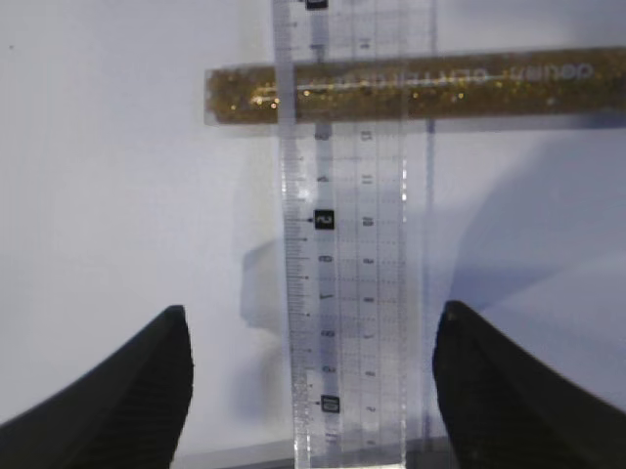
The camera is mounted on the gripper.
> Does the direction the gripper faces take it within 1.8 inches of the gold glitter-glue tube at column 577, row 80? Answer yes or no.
No
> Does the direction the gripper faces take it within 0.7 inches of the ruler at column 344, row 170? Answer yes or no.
No
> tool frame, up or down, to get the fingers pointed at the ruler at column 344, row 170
Up
